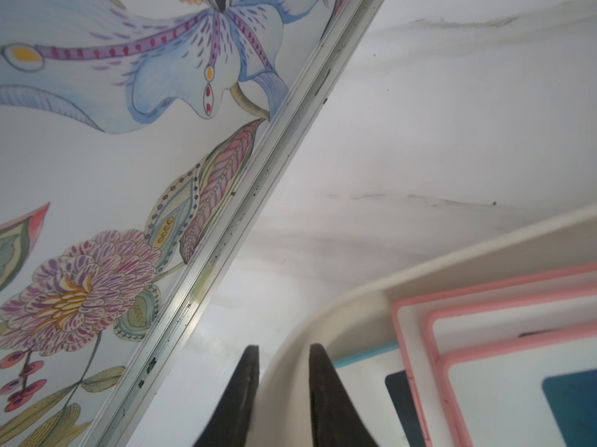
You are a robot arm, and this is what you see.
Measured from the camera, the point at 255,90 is 18.3 cm away.
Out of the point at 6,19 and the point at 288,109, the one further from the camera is the point at 288,109.
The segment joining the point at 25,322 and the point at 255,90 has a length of 19.1 cm.
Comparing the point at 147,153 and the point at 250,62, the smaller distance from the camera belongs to the point at 147,153.
